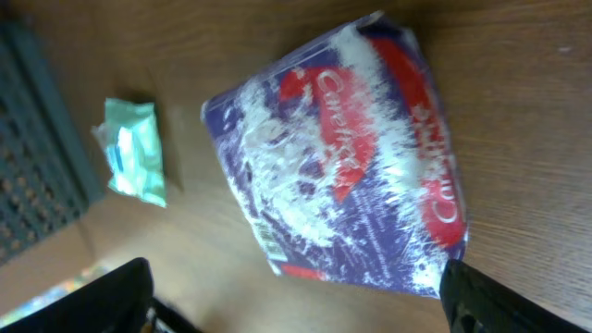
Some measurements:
**After swapping the barcode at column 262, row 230 with the green wipes packet at column 126, row 135, is the barcode on the right or left side of the green wipes packet at column 126, row 135, as seen by the camera?**
Left

**Which way, rightward or leftward in the camera's view, must the green wipes packet at column 126, row 135 be slid to knock into the barcode?**
Rightward

**If you slide a sheet of paper down over the printed photo from its top edge, which of the green wipes packet at column 126, row 135 or the barcode gets hidden first?**
The green wipes packet

**Flicking between left and right images of a stereo camera here, which would appear to jump more: the barcode or the green wipes packet at column 126, row 135?**
The barcode

